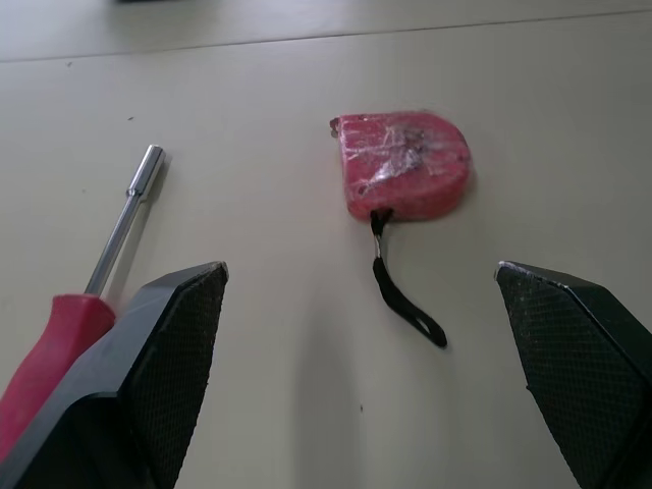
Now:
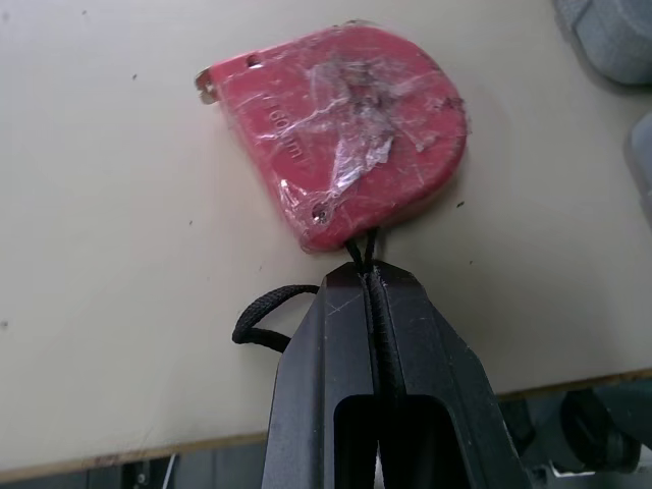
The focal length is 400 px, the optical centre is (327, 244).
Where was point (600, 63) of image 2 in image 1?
out of view
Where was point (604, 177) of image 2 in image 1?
out of view
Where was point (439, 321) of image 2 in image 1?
on the gripper
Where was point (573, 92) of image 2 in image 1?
out of view
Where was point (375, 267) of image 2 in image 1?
on the gripper
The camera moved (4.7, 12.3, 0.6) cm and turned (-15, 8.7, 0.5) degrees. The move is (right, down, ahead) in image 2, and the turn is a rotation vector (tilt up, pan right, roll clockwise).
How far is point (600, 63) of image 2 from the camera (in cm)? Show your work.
Match in image 1: out of view, so can't triangulate
Estimated depth ≈ 12.4 cm
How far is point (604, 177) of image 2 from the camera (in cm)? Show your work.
Match in image 1: out of view, so can't triangulate
Estimated depth ≈ 11.3 cm
